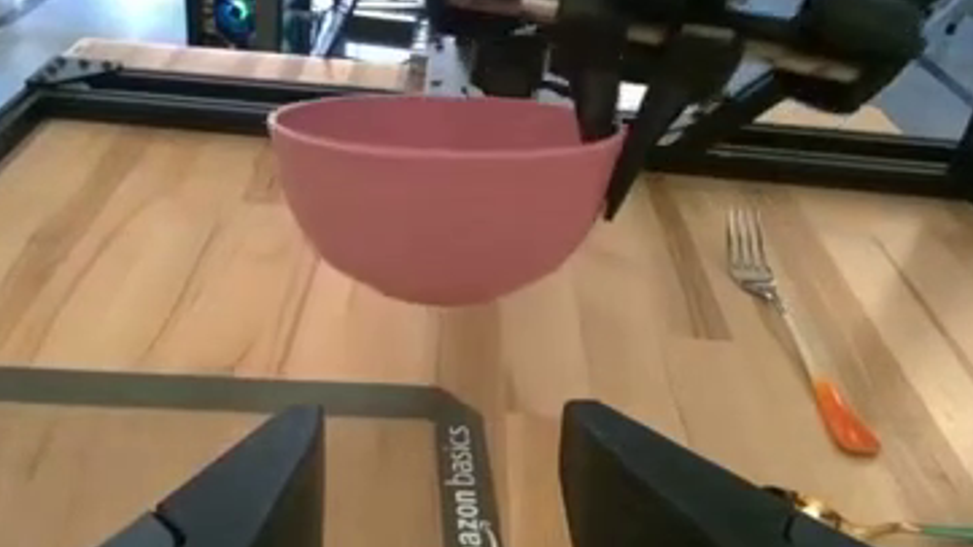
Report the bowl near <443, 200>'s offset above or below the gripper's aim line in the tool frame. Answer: 2.2 cm down
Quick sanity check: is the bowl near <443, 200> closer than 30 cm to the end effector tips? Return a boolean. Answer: true
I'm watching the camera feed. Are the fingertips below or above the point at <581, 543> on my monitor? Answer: above
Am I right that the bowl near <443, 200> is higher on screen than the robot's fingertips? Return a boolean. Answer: true
